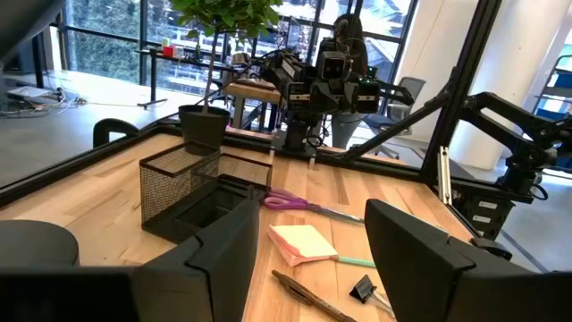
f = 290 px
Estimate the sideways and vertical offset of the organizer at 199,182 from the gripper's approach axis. Left: 13.4 cm, then down: 10.5 cm
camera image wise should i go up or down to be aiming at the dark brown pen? Down
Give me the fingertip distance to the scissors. 41.0 cm
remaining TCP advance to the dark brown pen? 16.3 cm
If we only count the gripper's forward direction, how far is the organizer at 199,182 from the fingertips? 27.1 cm
